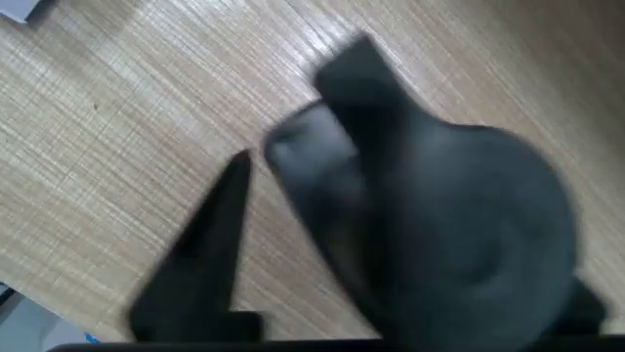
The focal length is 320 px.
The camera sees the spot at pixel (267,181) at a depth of 16.9 cm.
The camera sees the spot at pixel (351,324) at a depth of 18.9 cm.
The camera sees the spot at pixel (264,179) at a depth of 16.9 cm.
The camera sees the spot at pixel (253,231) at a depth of 17.2 cm.
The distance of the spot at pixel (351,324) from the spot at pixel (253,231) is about 8.1 cm.
